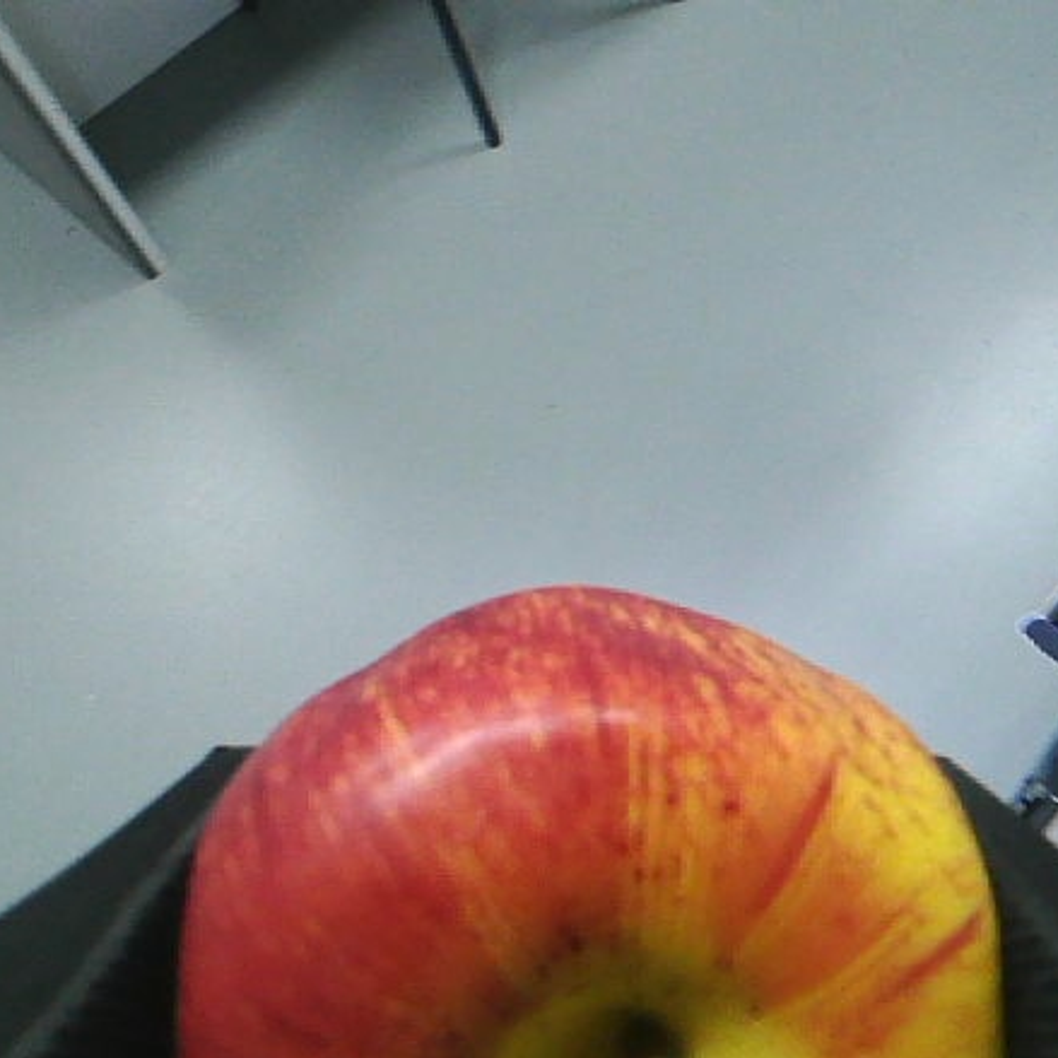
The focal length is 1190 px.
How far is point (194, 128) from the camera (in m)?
1.687
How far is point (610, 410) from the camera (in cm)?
138.0
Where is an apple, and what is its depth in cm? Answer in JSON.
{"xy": [594, 878], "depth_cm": 8.4}
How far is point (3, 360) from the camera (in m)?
1.548
